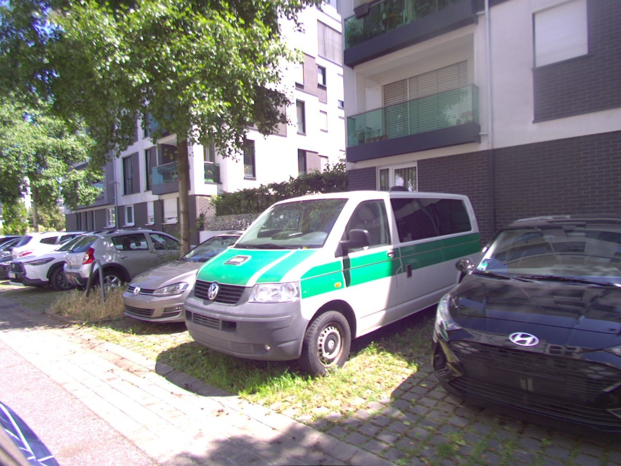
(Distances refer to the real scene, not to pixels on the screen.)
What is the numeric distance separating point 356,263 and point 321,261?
0.49 metres

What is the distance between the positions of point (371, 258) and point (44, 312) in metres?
7.05

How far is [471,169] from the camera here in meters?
9.60

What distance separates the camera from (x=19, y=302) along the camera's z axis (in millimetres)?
9528

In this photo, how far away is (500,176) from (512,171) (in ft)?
1.49

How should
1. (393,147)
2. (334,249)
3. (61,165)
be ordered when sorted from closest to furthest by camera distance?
(334,249) → (393,147) → (61,165)

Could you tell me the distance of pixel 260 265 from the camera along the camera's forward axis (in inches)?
151

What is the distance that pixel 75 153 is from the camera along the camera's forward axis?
1783 cm

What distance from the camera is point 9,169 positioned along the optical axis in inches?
590

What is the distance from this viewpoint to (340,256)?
4000mm

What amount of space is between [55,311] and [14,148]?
419 inches

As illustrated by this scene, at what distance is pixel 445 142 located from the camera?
9.60 metres

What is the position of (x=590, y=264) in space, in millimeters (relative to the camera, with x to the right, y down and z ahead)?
(2877, 315, 3887)

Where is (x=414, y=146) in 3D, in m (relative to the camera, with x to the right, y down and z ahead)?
(2.76, -2.21, 10.16)

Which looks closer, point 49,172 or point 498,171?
point 498,171

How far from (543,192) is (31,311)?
37.7ft

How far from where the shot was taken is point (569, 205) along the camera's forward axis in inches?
323

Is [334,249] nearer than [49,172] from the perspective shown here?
Yes

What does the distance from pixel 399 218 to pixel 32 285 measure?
33.9 ft

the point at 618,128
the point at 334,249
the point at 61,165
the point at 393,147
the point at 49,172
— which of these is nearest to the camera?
the point at 334,249

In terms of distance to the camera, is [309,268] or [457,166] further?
[457,166]

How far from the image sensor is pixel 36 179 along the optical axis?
53.7 ft

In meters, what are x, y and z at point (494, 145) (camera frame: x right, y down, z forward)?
(4.43, -2.04, 9.14)
